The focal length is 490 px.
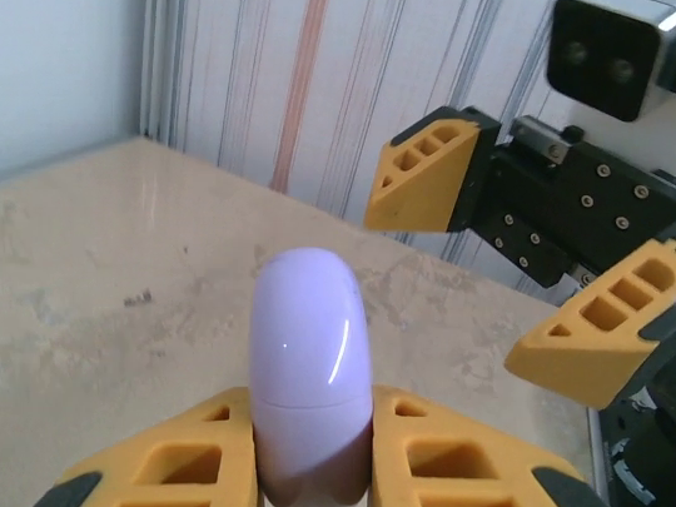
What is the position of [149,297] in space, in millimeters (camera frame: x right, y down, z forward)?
(-187, 43, 475)

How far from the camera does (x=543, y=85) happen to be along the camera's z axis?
0.619m

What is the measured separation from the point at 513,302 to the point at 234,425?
61.3 centimetres

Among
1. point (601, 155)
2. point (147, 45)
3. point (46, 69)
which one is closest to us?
point (601, 155)

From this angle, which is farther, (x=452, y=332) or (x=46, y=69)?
(x=46, y=69)

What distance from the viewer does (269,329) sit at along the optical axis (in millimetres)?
76

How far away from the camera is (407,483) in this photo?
0.203ft

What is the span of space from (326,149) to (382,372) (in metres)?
0.398

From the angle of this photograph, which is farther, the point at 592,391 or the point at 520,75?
the point at 520,75

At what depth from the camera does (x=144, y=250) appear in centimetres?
53.5

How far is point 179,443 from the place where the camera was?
7.0cm

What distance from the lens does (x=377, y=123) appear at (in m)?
0.711

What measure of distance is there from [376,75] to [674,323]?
0.599 metres

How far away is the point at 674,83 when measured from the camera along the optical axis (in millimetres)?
168

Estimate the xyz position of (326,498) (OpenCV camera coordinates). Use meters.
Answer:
(-0.002, 0.038, 0.076)

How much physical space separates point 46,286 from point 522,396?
0.475 metres

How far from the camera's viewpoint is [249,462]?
0.067 metres

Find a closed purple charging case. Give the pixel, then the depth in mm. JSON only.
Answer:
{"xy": [309, 362], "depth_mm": 73}
